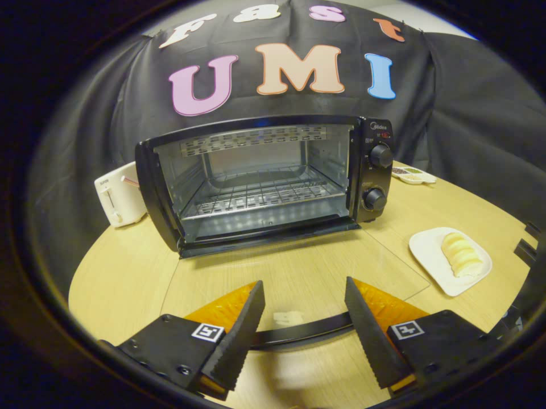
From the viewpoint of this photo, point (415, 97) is twenty-two inches away.
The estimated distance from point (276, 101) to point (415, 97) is twenty-eight inches.
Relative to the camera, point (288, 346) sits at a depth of five inches.
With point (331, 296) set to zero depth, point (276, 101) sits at sixteen inches.
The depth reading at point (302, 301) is seven inches.
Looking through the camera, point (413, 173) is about nineteen inches away.
